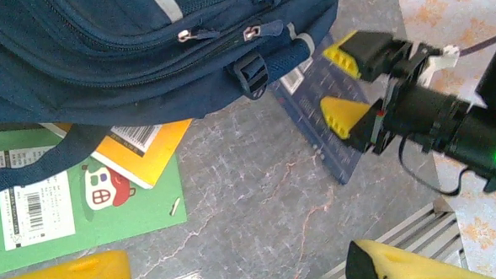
If this photo were printed mirror-reversed across a two-page spread, which page would the dark blue strap near (81, 141) be on, right or left?
Right.

As a diptych made by cutting this image in two, which panel omits the dark blue strap near (81, 141), right or left?
Right.

Turned upside down, would this picture show the small green book near (87, 206) on the gripper's left?
No.

